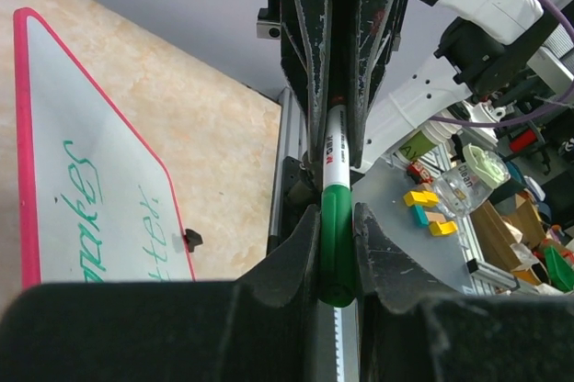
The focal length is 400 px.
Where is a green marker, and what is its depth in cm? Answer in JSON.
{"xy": [337, 244], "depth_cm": 12.6}
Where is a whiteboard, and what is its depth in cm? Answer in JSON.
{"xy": [101, 230], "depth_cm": 27.6}
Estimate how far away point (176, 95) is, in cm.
65.9
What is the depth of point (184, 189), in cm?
55.8
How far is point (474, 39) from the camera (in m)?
0.508
